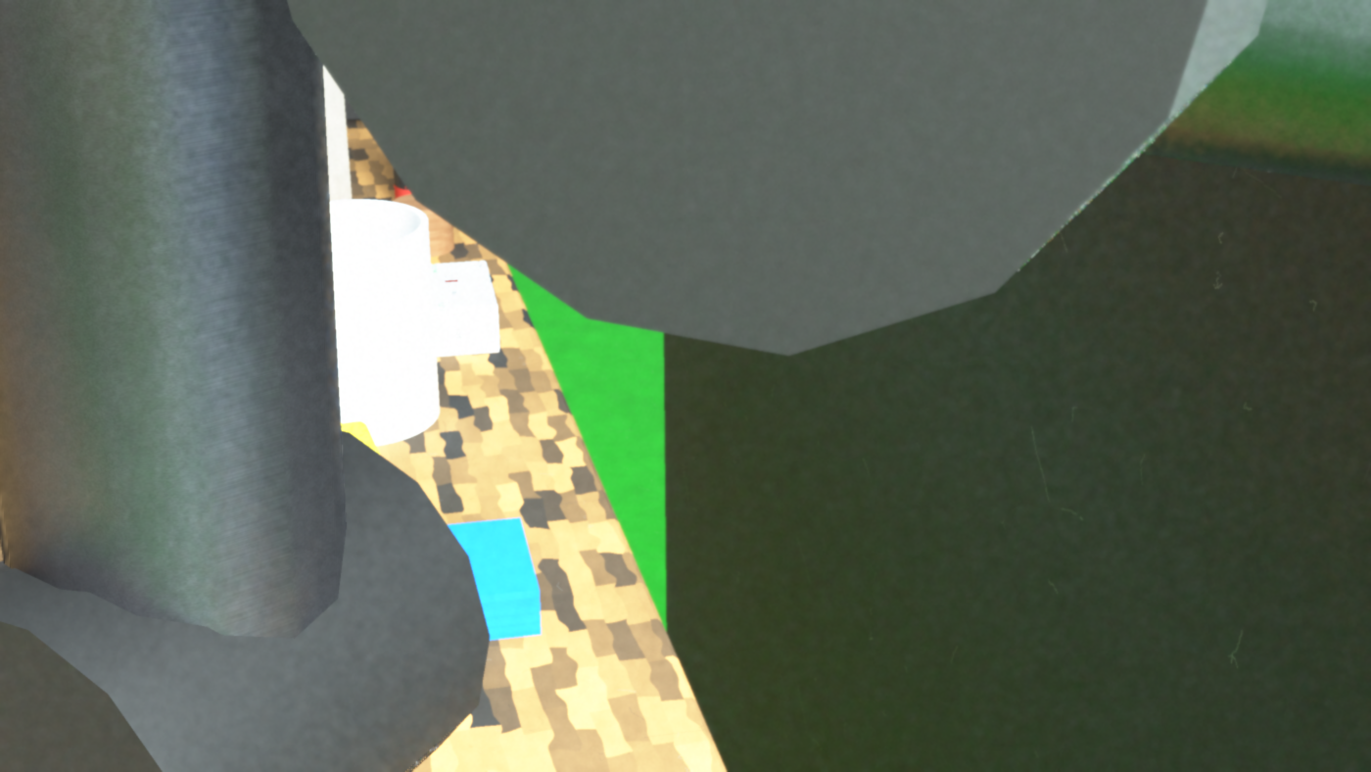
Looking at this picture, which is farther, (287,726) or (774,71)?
(287,726)

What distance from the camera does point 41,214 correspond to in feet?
1.295

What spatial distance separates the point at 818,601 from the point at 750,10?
121.9 cm

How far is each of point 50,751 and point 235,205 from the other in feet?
0.440

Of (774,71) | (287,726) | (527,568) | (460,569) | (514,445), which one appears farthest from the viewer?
(514,445)

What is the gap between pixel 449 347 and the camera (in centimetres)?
102.9

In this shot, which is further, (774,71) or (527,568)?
(527,568)

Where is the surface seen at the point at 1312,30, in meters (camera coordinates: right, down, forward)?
(0.065, -0.037, 0.195)

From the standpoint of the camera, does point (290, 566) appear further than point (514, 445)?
No

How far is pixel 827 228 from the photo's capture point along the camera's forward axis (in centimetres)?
18.7

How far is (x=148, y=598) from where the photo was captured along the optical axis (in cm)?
43.2

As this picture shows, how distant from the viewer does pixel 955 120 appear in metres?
0.177

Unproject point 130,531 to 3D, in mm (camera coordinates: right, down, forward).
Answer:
(-125, 33, 424)

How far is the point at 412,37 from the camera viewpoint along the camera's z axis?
0.665 ft

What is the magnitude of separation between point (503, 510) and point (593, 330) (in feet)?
8.468

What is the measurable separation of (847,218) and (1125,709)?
73.4cm

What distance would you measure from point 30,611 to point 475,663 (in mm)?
129

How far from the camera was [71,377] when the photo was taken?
1.344ft

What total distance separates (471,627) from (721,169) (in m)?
0.335

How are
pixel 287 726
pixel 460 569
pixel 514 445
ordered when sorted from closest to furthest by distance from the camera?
pixel 287 726 → pixel 460 569 → pixel 514 445

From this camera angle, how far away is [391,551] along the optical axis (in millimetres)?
489

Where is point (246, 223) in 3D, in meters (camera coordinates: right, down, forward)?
(-0.095, -0.035, 0.407)

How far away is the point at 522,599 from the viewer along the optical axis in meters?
0.753
